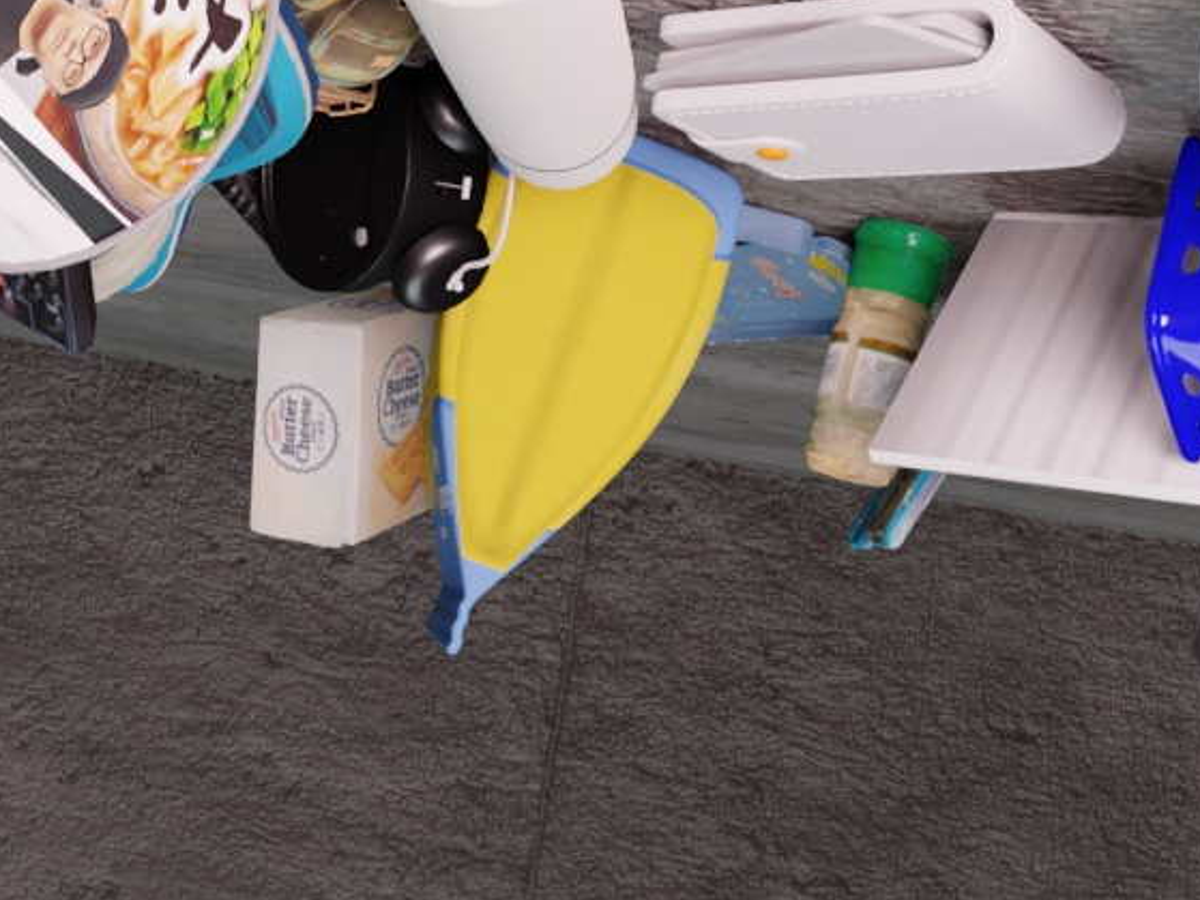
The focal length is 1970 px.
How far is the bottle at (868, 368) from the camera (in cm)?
84.4
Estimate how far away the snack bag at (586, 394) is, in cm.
79.9
